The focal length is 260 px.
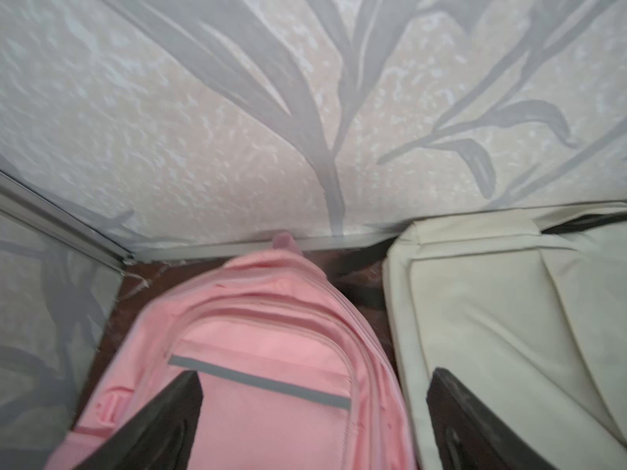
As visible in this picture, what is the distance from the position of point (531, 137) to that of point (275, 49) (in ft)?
0.891

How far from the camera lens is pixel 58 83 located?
0.742 feet

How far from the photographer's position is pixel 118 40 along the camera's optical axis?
0.200 metres

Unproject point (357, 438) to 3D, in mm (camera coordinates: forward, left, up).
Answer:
(247, -41, -178)

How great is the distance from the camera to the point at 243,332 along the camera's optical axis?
312mm

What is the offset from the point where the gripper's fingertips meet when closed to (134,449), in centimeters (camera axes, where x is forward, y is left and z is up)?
(-3.2, 4.3, 0.2)

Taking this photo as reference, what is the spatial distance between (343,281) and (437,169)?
18.1cm

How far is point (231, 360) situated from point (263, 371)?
4.0 cm

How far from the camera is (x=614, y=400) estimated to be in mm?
244

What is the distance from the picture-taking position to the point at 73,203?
0.362 metres

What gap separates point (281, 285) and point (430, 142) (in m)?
0.230

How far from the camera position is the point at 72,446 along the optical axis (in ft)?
0.938

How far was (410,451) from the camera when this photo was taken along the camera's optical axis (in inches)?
9.89

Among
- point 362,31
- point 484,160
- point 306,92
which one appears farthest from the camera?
point 484,160

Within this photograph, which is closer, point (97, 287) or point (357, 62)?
point (357, 62)

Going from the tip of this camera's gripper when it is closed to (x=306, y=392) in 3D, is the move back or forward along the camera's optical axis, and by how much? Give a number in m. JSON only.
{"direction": "forward", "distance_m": 0.178}

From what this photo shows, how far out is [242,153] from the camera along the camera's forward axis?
0.968 feet

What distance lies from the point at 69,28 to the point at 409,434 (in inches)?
16.89

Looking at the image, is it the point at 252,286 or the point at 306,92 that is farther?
the point at 252,286

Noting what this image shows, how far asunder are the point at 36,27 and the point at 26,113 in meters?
0.097

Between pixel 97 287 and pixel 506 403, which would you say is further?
pixel 97 287

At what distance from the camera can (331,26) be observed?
0.639 feet

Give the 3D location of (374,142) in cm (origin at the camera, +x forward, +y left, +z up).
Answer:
(28.3, -6.6, 9.3)

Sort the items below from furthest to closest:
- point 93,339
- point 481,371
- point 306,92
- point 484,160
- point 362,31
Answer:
point 93,339, point 484,160, point 481,371, point 306,92, point 362,31

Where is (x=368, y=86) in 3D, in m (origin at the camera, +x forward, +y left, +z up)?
(0.232, -0.049, 0.123)

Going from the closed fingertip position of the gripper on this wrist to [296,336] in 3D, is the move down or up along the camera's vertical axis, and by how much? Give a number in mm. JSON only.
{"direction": "down", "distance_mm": 57}

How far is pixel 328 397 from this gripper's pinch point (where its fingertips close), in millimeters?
200
